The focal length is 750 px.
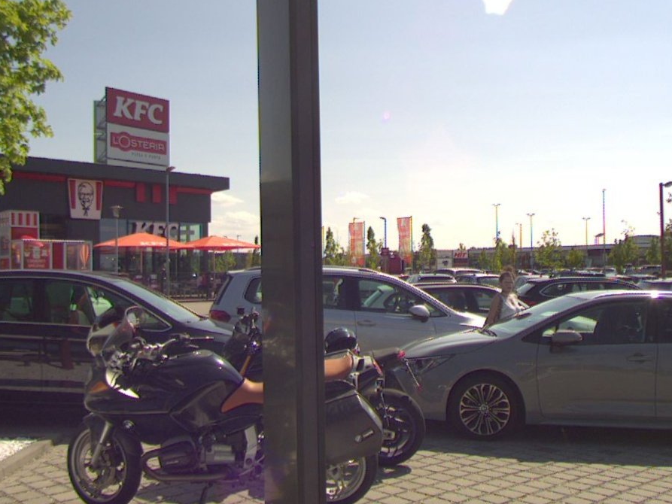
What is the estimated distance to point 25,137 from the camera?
3.74 m

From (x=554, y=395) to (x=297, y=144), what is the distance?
16.3ft

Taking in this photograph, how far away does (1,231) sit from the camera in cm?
3053

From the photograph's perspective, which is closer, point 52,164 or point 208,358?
point 208,358

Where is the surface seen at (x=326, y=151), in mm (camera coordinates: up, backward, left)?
(408, -3165, 47)

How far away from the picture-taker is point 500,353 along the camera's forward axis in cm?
717

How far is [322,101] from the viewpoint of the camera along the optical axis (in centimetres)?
312

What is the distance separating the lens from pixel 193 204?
140 ft

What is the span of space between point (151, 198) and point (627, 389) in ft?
119

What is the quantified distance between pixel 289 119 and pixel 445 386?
462cm

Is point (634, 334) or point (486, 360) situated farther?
point (634, 334)

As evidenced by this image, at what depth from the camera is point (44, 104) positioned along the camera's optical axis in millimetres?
3606

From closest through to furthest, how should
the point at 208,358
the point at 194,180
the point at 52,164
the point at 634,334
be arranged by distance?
the point at 208,358
the point at 634,334
the point at 52,164
the point at 194,180

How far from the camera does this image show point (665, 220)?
40364 millimetres

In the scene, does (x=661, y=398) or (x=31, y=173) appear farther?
(x=31, y=173)

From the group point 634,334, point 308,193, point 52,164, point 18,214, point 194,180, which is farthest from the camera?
point 194,180

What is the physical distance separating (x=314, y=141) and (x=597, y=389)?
502 centimetres

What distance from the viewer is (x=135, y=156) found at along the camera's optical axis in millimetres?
76439

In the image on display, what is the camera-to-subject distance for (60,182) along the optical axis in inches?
1457

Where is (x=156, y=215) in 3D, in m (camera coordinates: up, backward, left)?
(1.95, -40.84, 10.00)

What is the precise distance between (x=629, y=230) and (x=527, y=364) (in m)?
78.4

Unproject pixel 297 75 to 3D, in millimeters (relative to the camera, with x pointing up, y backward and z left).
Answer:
(701, -3103, 163)

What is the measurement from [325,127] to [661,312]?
527cm
